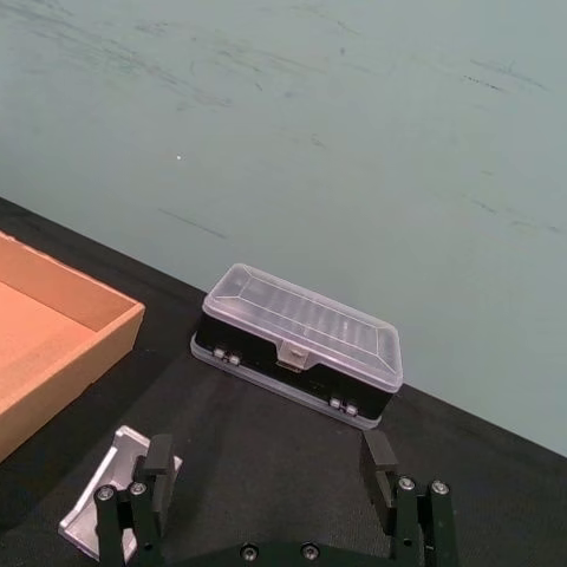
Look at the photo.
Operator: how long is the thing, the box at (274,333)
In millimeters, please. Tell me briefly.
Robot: It's about 150 mm long.
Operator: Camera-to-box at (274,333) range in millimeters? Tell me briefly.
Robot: Roughly 337 mm from the viewpoint.
